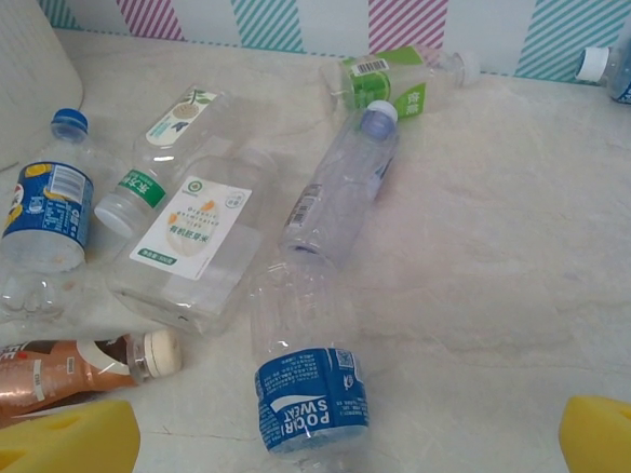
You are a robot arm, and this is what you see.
Q: If the brown drink bottle at x=64, y=367 were nudged slightly to the right in the image, would the gap between it and the green-labelled bottle at x=400, y=79 in the photo shrink?
A: Yes
Q: If a person has spotted the brown drink bottle at x=64, y=367, is looking rightward in the picture the right advice for finding the flat white-labelled bottle at x=193, y=233?
A: Yes
Q: Which answer, right or left, is the true side of the gripper where the blue-capped bottle at x=49, y=211 sits in the camera view?
A: Left
Q: Which way do you tap the flat white-labelled bottle at x=193, y=233, right or left in this view, to close the gap between it and the green-labelled bottle at x=400, y=79?
A: Right
Q: If you kept only the pixel columns with index below width / 2, would the blue-capped bottle at x=49, y=211 still be visible?
A: Yes
